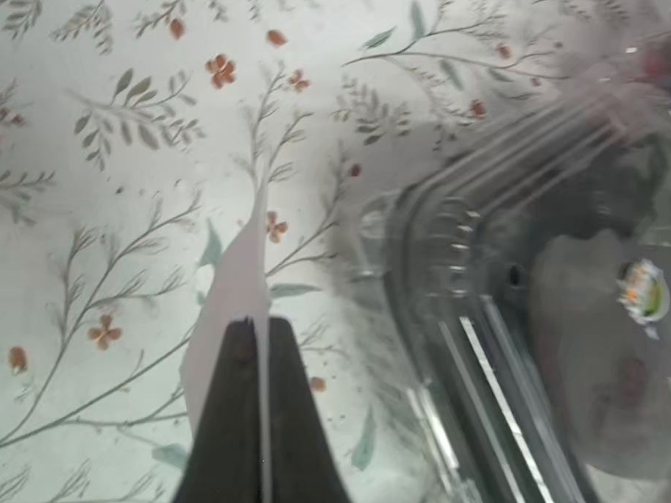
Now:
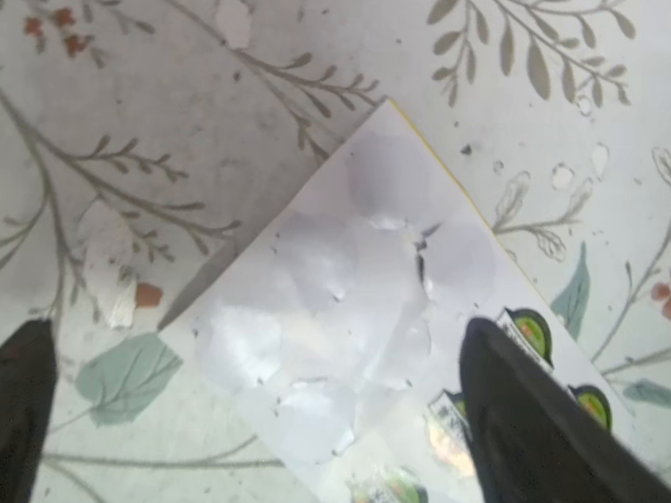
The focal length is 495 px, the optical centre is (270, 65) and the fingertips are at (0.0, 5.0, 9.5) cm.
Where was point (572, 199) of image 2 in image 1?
[192, 196]
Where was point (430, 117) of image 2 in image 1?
[91, 180]
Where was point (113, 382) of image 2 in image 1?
out of view
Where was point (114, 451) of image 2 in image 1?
out of view
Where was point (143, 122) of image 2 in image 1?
out of view
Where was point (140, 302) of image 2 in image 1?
out of view
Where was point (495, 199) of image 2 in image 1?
[145, 212]
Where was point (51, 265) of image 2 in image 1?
out of view
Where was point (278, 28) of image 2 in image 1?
out of view
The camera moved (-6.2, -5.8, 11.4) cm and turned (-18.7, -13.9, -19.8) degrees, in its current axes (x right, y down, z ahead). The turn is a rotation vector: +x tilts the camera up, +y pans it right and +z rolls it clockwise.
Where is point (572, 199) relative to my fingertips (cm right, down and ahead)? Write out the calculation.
In image 1: (192, 196)
Lens distortion: small
Without the rotation = (192, 196) rotated by (18.7, 13.9, 19.8) degrees = (301, 21)
Shift in x = 301 - 572 = -271 px
Pixels from centre = 301 - 270 = 31 px
Depth = (focal length * move right - pixels from centre * move ahead) / shift = (495 * (-6.2) - 31 * 11.4) / (-271) = (-3069 - 353.4) / (-271) = -3422.4 / (-271) = 12.6 cm
Right of the camera: about 7.8 cm
Down from the camera: about 3.2 cm
Offset = (right, down, depth) - fingertips = (7.8, 3.2, 12.6) - (0.0, 5.0, 9.5) = (7.8, -1.8, 3.1) cm
If I closed now, would that point be between the fingertips? no
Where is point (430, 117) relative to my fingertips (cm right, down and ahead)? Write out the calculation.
In image 1: (91, 180)
Lens distortion: small
Without the rotation = (91, 180) rotated by (18.7, 13.9, 19.8) degrees = (218, -26)
Shift in x = 218 - 430 = -212 px
Pixels from centre = 218 - 270 = -52 px
Depth = (focal length * move right - pixels from centre * move ahead) / shift = (495 * (-6.2) - (-52) * 11.4) / (-212) = (-3069 - (-592.8)) / (-212) = -2476.2 / (-212) = 11.7 cm
Right of the camera = (x - centre x) * depth / focal length = (430 - 270) * 11.7 / 495 = 3.8 cm
Down from the camera = (y - centre y) * depth / focal length = (117 - 65) * 11.7 / 495 = 1.2 cm
Offset = (right, down, depth) - fingertips = (3.8, 1.2, 11.7) - (0.0, 5.0, 9.5) = (3.8, -3.8, 2.2) cm
If I closed now, would that point be between the fingertips? no
